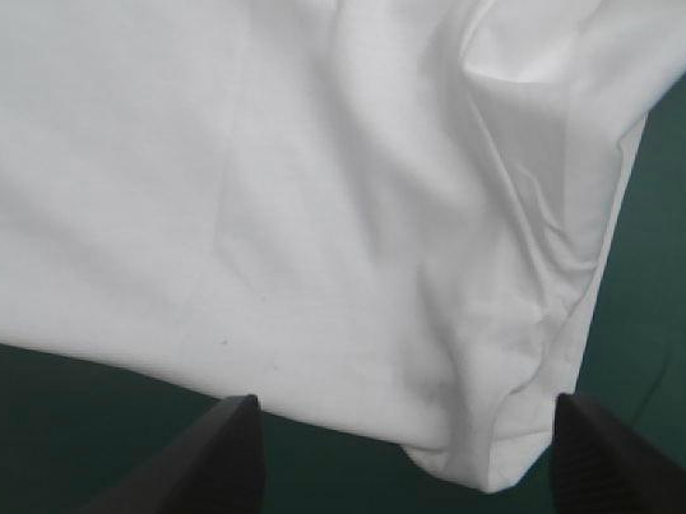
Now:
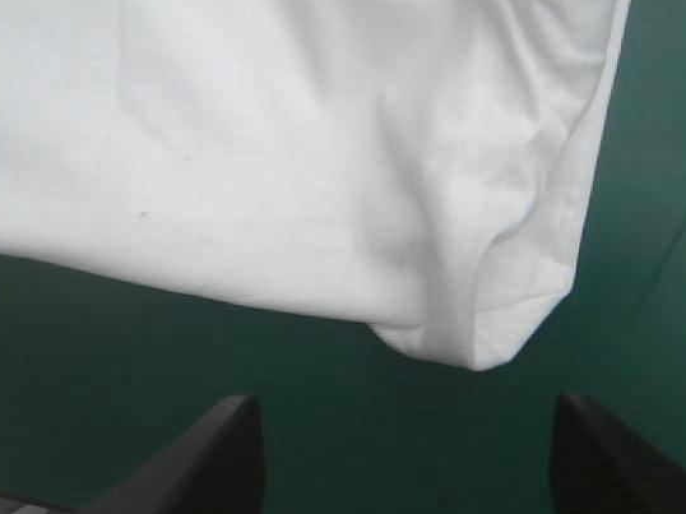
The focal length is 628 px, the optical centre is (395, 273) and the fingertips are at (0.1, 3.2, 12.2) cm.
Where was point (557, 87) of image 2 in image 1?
[561, 282]
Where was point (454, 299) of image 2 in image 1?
[475, 437]
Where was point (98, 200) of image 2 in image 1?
[188, 327]
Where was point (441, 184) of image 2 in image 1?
[470, 348]
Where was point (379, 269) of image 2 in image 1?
[412, 400]
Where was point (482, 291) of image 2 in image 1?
[496, 429]
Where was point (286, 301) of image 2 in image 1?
[336, 421]
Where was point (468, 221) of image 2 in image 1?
[489, 379]
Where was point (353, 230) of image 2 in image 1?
[393, 366]
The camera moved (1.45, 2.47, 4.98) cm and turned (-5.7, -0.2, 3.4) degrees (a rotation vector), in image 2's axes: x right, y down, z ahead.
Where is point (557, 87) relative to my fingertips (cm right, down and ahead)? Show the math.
Match in image 1: (561, 282)
Lens distortion: small
Without the rotation = (561, 282) rotated by (5.7, 0.2, -3.4) degrees = (562, 209)
Parallax in y = 209 - 87 = 122 px
Pixels from centre = 209 - 273 = -64 px
Depth = (focal length × move down - pixels from centre × move ahead) / parallax = (628 × 2.47 - (-64) × 4.98) / 122 = (1551.16 - (-318.72)) / 122 = 1869.88 / 122 = 15.3 cm
Right of the camera = (x - centre x) × depth / focal length = (557 - 395) × 15.3 / 628 = 3.9 cm
Down from the camera = (y - centre y) × depth / focal length = (87 - 273) × 15.3 / 628 = -4.5 cm
From the fingertips = (right, down, depth) - fingertips = (3.9, -4.5, 15.3) - (0.1, 3.2, 12.2) = (3.8, -7.7, 3.1) cm
Between the fingers? no
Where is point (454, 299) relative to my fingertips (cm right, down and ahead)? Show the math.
Match in image 1: (475, 437)
Lens distortion: small
Without the rotation = (475, 437) rotated by (5.7, 0.2, -3.4) degrees = (483, 367)
Parallax in y = 367 - 299 = 68 px
Pixels from centre = 367 - 273 = 94 px
Depth = (focal length × move down - pixels from centre × move ahead) / parallax = (628 × 2.47 - 94 × 4.98) / 68 = (1551.16 - 468.12) / 68 = 1083.04 / 68 = 15.9 cm
Right of the camera = (x - centre x) × depth / focal length = (454 - 395) × 15.9 / 628 = 1.5 cm
Down from the camera = (y - centre y) × depth / focal length = (299 - 273) × 15.9 / 628 = 0.7 cm
From the fingertips = (right, down, depth) - fingertips = (1.5, 0.7, 15.9) - (0.1, 3.2, 12.2) = (1.4, -2.5, 3.7) cm
Between the fingers? no
